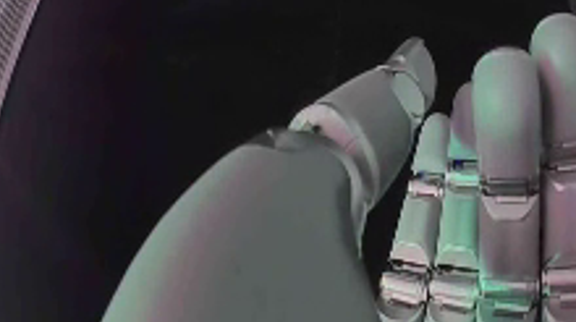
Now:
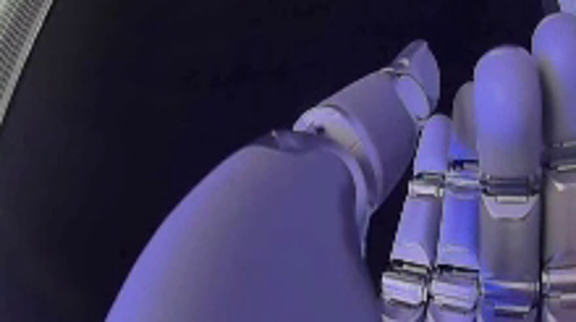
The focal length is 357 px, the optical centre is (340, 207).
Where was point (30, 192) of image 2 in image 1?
[38, 154]
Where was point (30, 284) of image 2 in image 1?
[40, 245]
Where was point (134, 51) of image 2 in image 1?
[141, 7]
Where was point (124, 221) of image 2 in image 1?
[134, 176]
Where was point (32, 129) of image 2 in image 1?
[39, 92]
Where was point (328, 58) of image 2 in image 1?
[338, 8]
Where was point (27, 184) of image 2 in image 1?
[35, 147]
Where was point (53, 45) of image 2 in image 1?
[58, 8]
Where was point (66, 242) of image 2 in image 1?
[76, 201]
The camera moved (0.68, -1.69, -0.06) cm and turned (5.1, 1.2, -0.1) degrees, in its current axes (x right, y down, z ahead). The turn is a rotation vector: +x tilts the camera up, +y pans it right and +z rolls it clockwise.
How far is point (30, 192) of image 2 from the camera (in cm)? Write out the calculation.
In image 1: (38, 154)
Lens distortion: too large to triangulate
Estimated depth ≈ 80.4 cm
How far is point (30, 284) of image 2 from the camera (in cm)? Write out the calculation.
In image 1: (40, 245)
Lens distortion: too large to triangulate
Estimated depth ≈ 72.5 cm
